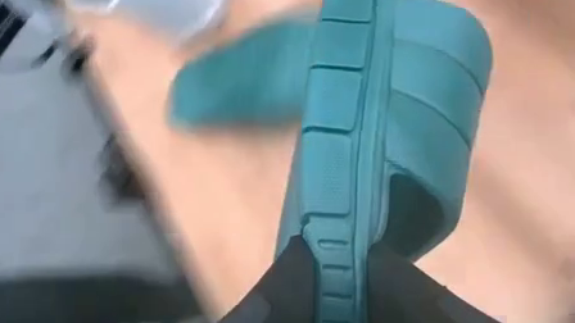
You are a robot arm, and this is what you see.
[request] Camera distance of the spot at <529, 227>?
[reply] 35.9cm
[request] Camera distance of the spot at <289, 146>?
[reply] 48.4cm
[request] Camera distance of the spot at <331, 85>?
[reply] 11.0cm
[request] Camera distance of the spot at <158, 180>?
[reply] 57.0cm
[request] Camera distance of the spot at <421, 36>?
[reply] 12.7cm
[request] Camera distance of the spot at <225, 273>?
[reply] 50.2cm
